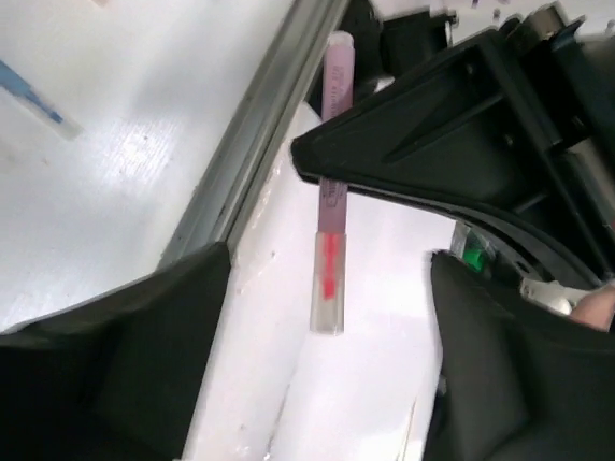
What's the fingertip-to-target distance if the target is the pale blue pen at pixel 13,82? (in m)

The pale blue pen at pixel 13,82 is 0.245 meters away.

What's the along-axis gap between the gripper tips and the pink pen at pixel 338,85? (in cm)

Around 6.2 centimeters forward.

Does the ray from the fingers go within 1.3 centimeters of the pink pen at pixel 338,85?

No

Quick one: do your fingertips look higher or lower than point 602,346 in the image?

In the image, the fingertips appear higher than point 602,346.

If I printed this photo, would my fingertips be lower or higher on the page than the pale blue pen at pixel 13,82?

The fingertips are lower in the photo.

